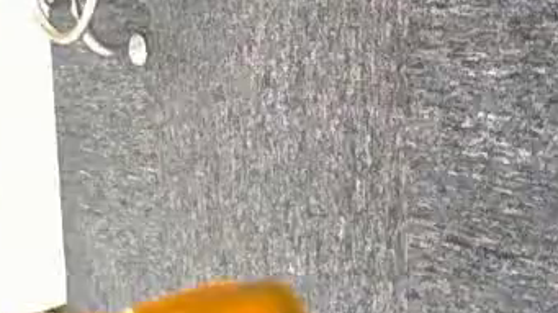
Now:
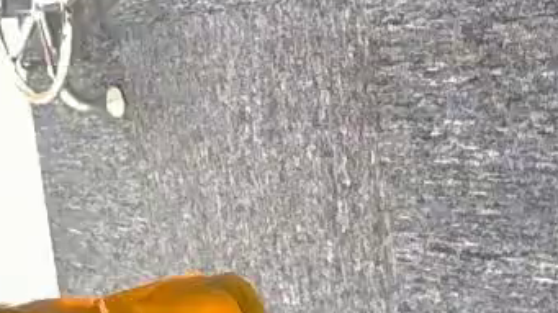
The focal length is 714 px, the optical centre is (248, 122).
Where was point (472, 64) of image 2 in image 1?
[514, 59]
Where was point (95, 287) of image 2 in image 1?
[100, 230]
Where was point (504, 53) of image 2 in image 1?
[551, 52]
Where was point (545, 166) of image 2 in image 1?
out of view
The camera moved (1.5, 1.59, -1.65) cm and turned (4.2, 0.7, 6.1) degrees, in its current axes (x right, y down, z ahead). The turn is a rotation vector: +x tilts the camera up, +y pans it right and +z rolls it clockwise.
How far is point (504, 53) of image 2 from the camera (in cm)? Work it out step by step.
Match in image 1: (551, 52)
Lens distortion: small
Corrected for the turn = (551, 52) rotated by (-4.2, -0.7, -6.1) degrees = (533, 74)
Parallax in x = 533 - 504 = 29 px
Pixels from centre = 533 - 248 = 285 px
Depth = (focal length * move right - pixels from centre * move ahead) / parallax = (714 * 1.5 - 285 * (-1.65)) / 29 = (1071 - (-470.25)) / 29 = 1541.25 / 29 = 53.1 cm
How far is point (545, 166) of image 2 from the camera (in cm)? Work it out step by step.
Match in image 1: out of view, so can't triangulate
Depth by eye: about 51.1 cm
